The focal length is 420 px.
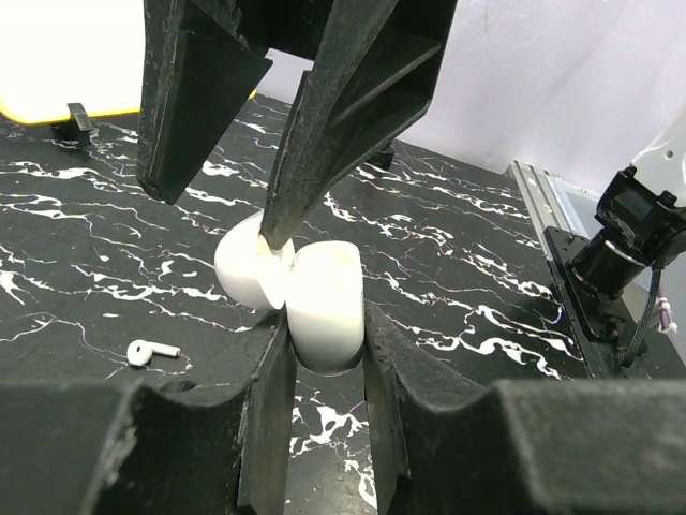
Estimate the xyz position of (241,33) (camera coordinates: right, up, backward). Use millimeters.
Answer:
(-30, 72, -133)

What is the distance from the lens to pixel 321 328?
0.106 meters

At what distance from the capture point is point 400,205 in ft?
1.714

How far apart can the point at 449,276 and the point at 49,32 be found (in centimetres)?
48.4

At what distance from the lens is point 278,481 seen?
4.31 inches

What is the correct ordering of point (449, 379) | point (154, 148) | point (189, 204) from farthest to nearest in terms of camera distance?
1. point (189, 204)
2. point (154, 148)
3. point (449, 379)

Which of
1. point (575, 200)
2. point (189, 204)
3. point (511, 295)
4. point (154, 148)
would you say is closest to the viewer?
point (154, 148)

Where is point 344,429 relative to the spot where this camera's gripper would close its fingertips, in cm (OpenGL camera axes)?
(0.8, -9.7, -13.8)

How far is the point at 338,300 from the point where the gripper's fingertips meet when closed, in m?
0.043

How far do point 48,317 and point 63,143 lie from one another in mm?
229

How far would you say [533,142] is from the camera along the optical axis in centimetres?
69.5

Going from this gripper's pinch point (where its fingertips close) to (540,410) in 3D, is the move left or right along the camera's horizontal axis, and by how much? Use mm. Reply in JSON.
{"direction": "right", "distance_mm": 18}

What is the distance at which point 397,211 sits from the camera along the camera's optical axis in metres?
0.509

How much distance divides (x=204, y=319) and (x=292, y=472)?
0.424 feet

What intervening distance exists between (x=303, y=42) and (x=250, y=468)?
139mm

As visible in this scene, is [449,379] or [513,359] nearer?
[449,379]

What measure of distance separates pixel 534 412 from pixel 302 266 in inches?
3.55

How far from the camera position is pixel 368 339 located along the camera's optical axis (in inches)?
4.69

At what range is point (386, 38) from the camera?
128mm

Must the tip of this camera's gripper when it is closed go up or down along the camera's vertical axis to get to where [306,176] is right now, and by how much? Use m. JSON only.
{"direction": "up", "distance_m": 0.041}

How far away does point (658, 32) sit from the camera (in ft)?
1.882

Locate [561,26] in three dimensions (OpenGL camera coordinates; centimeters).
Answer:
(31.6, 32.7, -58.1)

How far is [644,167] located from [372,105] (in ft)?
1.277

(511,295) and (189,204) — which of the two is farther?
(511,295)

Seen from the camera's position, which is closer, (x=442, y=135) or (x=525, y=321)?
(x=525, y=321)

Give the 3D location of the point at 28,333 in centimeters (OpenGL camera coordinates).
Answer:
(-20.3, -4.8, -27.4)

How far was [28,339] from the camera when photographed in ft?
0.887
